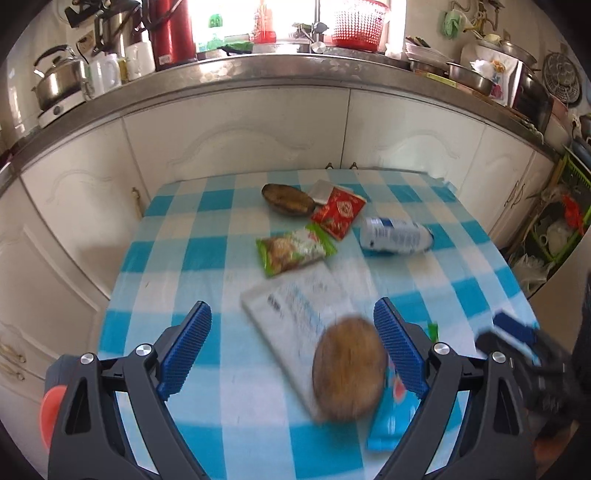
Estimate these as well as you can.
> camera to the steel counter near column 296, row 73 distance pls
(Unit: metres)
Its depth is about 0.269 m.
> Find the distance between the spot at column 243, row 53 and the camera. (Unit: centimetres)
I'd say 56.2 cm.
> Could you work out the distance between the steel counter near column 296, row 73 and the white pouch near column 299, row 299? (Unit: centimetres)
roughly 30.9 cm
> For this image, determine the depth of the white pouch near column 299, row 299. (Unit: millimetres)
About 212 mm.
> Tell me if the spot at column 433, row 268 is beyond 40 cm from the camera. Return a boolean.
False
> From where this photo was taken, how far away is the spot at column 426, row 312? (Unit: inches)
It's about 8.4 in away.
